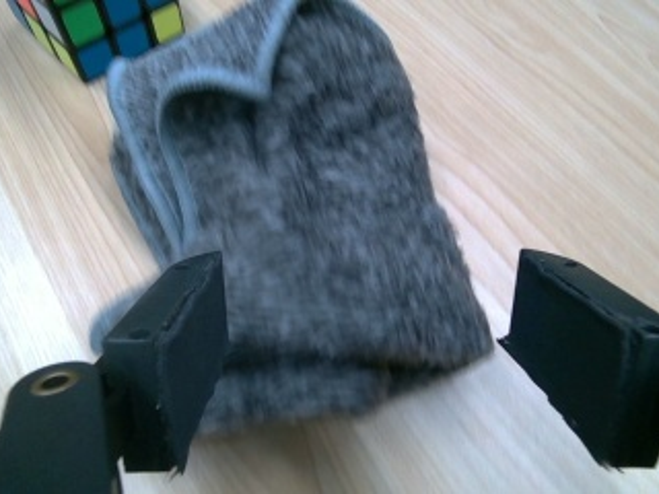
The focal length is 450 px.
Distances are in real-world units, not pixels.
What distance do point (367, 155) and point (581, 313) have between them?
111 mm

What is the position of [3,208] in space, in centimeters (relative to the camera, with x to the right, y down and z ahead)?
(-12.5, -1.5, 17.1)

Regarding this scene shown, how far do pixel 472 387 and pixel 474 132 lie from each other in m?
0.12

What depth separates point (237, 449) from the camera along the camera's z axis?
14.3cm

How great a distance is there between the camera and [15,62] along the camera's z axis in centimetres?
20.5

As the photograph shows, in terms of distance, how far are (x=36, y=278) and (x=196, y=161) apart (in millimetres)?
72

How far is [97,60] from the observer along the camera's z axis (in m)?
0.20

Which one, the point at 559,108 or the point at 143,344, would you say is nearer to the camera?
the point at 143,344

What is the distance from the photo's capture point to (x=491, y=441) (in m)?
0.15

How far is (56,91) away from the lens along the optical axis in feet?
0.66

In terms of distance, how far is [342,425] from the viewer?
0.492 feet

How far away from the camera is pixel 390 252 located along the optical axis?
154 millimetres

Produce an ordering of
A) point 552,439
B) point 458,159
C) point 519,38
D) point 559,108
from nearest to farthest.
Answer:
point 552,439
point 458,159
point 559,108
point 519,38

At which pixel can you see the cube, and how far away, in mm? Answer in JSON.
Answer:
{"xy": [95, 29], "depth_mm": 190}

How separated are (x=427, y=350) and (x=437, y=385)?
21mm

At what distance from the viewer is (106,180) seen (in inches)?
7.17

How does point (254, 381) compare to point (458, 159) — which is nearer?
point (254, 381)

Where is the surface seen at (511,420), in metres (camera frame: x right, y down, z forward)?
(0.065, 0.062, 0.158)

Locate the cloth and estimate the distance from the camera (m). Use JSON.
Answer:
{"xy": [307, 194], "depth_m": 0.160}
